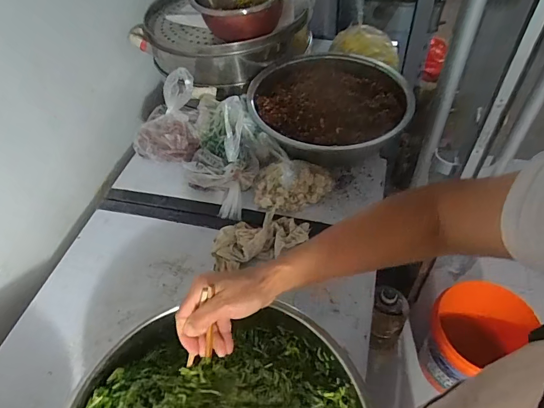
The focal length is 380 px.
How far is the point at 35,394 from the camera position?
25.67 inches

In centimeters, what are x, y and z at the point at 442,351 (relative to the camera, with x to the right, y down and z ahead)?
(53.2, 46.1, 118.0)

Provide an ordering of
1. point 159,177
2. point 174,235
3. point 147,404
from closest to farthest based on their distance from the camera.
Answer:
point 147,404, point 174,235, point 159,177

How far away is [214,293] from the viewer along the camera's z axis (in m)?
0.41

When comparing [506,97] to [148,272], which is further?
[506,97]

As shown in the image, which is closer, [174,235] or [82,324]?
[82,324]

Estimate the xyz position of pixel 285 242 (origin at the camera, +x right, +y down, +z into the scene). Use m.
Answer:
(0.027, 0.076, 0.750)

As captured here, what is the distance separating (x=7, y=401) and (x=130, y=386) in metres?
0.32

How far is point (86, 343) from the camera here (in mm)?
695

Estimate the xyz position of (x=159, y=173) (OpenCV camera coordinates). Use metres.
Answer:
(-0.271, -0.073, 0.914)

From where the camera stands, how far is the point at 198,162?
2.848ft

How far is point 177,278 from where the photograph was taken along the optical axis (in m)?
0.75

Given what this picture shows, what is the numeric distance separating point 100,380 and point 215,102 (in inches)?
26.77

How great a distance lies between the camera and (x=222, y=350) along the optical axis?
44.7cm

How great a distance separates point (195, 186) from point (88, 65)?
522 mm

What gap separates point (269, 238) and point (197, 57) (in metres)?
0.55

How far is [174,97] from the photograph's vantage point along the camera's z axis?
2.893ft

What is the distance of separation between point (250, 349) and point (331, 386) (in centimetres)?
12.8

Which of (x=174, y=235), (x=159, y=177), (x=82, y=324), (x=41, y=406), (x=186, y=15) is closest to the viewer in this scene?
(x=41, y=406)

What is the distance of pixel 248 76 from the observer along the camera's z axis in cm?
104.5

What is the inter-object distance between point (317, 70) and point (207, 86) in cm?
30.3

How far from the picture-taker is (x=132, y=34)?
1.04m
